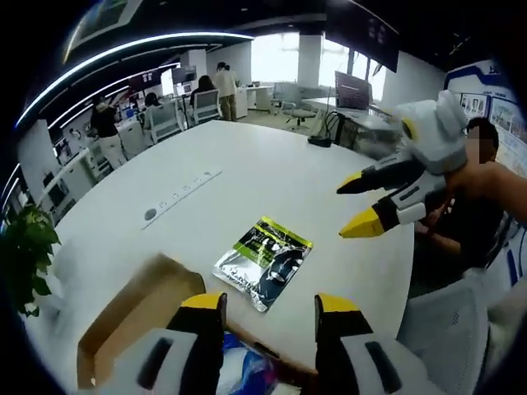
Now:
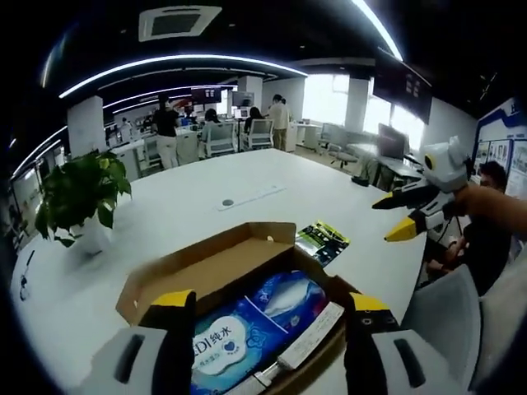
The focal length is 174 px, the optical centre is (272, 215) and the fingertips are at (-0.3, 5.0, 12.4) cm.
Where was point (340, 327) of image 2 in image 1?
out of view
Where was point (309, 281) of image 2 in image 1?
[246, 351]
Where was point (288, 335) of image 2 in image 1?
out of view
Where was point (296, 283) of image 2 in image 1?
[226, 357]
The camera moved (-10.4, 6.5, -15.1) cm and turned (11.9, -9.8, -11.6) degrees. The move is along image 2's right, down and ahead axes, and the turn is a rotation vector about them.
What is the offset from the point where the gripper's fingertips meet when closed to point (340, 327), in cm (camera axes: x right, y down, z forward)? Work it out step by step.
In image 1: out of view, so can't triangulate
Depth by eye ~ 18.8 cm
Right of the camera ~ 9.4 cm
Down from the camera ~ 15.5 cm
From the fingertips = (right, down, depth) - fingertips = (9.4, 15.5, 18.8) - (-0.3, 5.0, 12.4) = (9.7, 10.5, 6.4) cm
Between the fingers? no
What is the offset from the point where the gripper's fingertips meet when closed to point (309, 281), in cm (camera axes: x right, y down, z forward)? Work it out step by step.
In image 1: (246, 351)
Lens distortion: too large to triangulate
Depth by eye ~ 27.2 cm
Right of the camera ~ 6.2 cm
Down from the camera ~ 11.2 cm
From the fingertips = (right, down, depth) - fingertips = (6.2, 11.2, 27.2) - (-0.3, 5.0, 12.4) = (6.5, 6.2, 14.8) cm
Between the fingers? no
